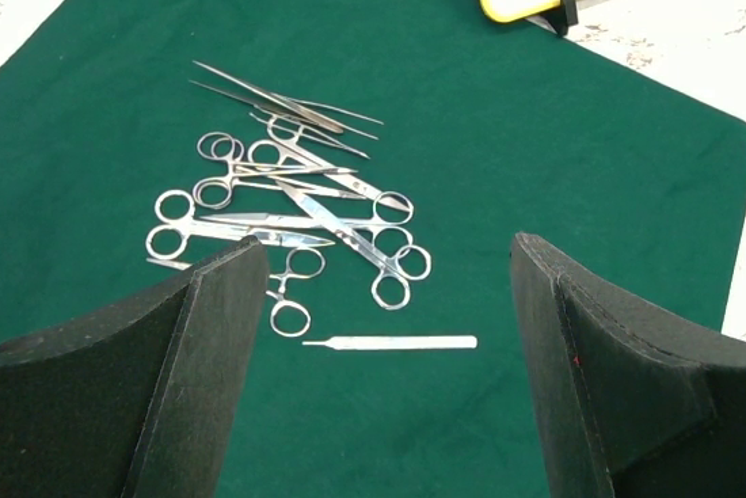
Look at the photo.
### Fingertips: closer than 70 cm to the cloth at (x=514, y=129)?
Yes

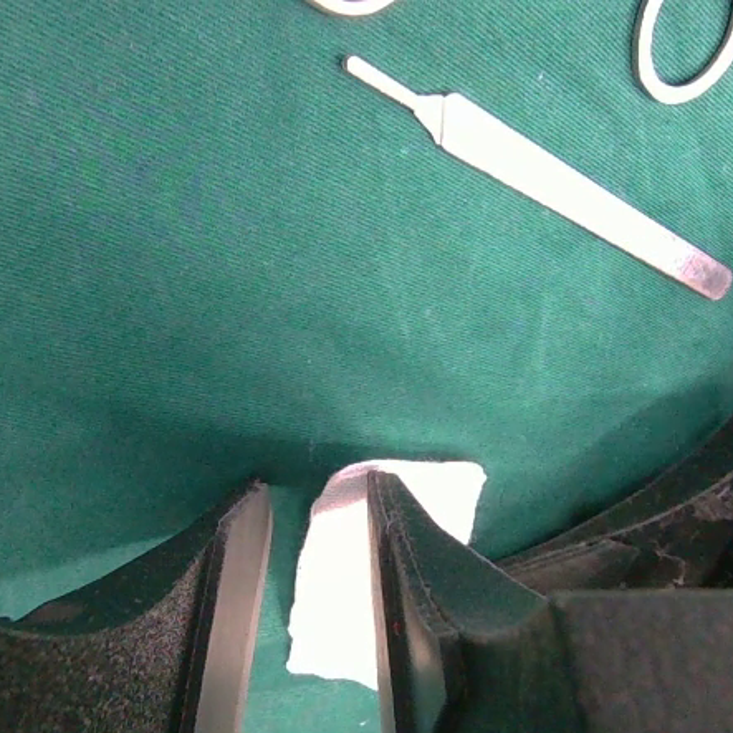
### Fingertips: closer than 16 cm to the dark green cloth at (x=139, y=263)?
Yes

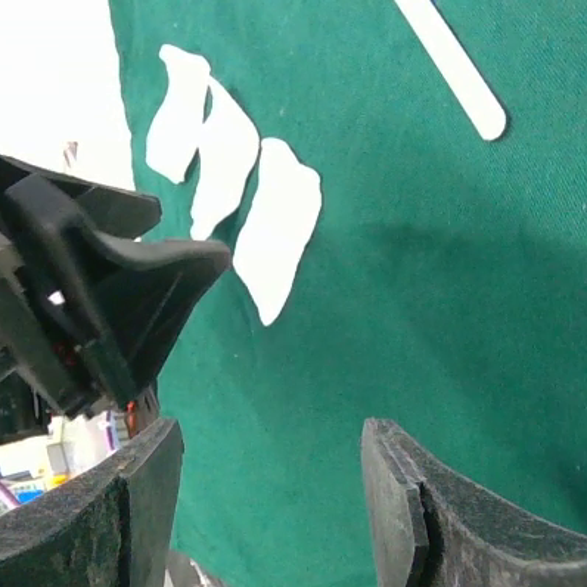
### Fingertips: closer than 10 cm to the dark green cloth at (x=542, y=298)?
Yes

